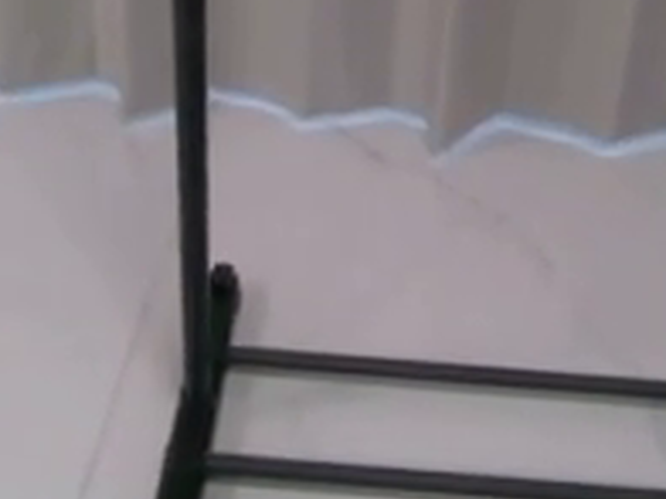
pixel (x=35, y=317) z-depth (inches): 46.1
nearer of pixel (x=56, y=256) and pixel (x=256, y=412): pixel (x=256, y=412)
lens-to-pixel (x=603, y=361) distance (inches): 46.7
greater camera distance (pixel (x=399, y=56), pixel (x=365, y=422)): pixel (x=399, y=56)
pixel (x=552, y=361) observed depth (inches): 46.5
